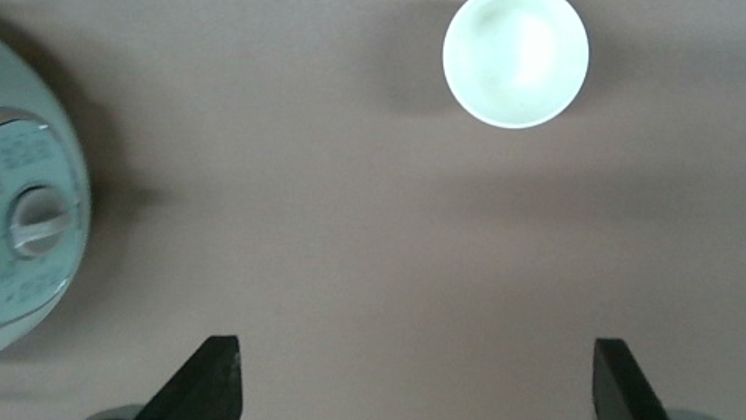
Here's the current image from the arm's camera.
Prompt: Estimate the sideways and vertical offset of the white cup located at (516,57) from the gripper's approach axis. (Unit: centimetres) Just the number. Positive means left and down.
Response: -5.1, -9.8

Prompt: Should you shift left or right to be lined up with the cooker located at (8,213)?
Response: left

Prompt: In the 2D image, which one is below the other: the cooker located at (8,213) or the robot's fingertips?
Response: the robot's fingertips

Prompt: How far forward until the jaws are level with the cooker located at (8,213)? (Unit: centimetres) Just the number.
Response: 15.0

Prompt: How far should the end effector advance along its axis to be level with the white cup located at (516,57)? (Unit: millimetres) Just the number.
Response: 239

